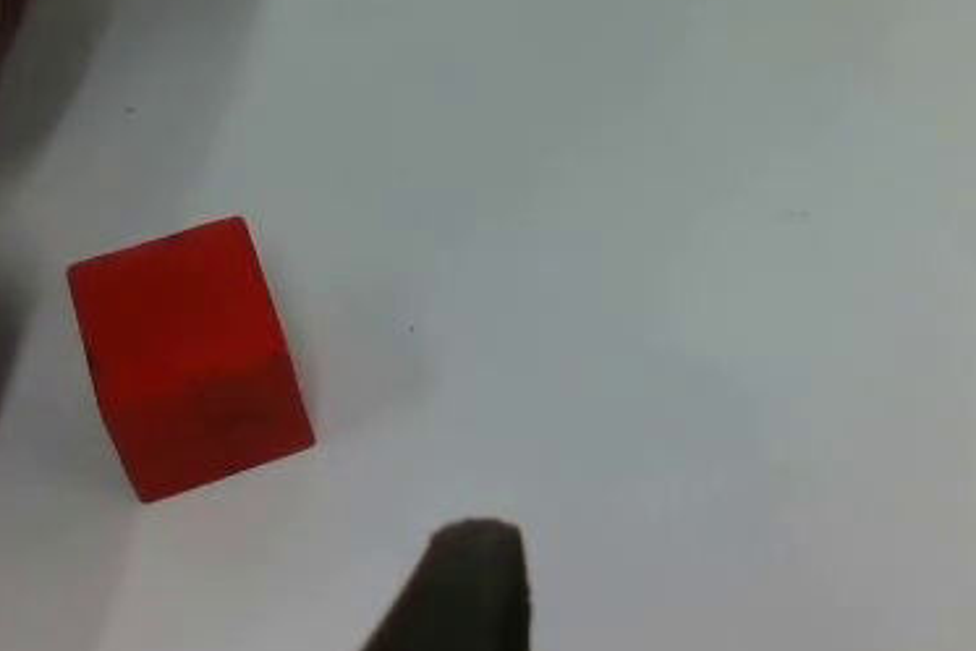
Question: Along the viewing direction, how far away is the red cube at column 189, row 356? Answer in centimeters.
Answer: ~40.1 cm.

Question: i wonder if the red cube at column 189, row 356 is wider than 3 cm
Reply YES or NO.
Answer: YES.

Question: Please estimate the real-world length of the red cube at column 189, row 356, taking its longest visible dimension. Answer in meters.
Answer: ~0.067 m.

